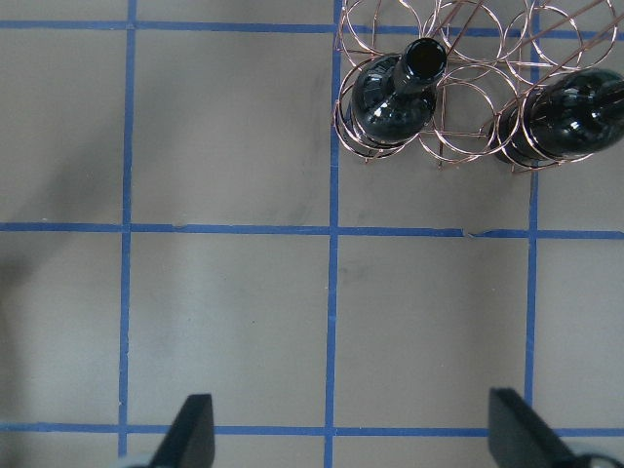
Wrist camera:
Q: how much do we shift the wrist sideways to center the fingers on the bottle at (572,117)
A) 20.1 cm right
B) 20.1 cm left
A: A
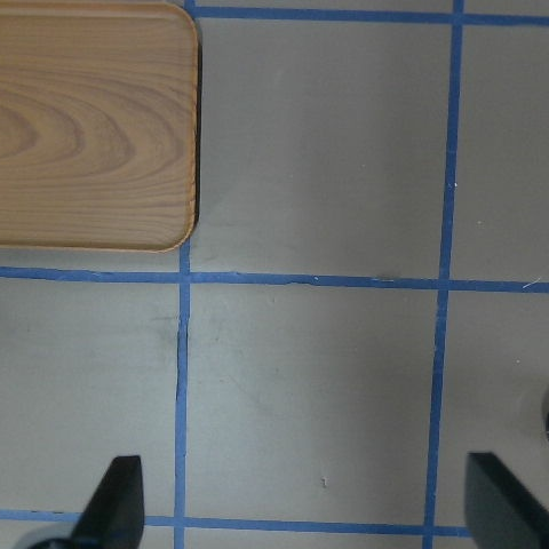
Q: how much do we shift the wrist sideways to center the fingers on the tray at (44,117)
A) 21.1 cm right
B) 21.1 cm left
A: B
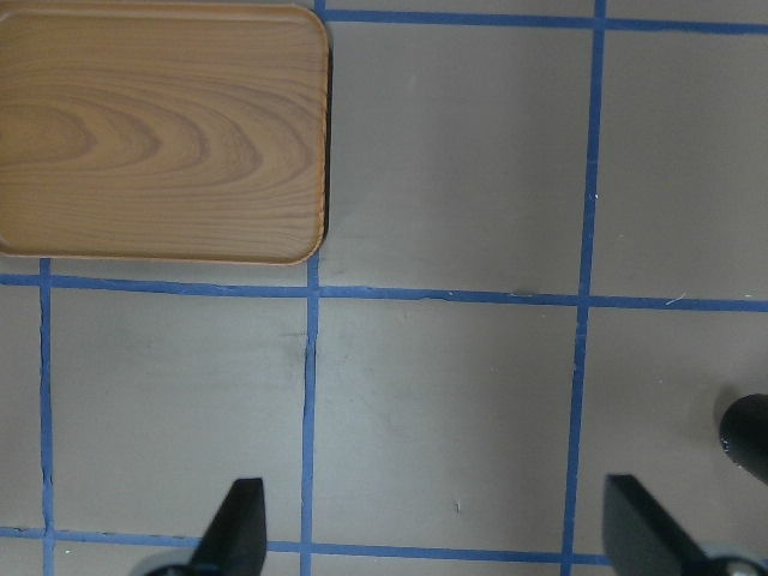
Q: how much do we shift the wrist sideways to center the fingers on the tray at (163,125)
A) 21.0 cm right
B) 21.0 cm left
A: B
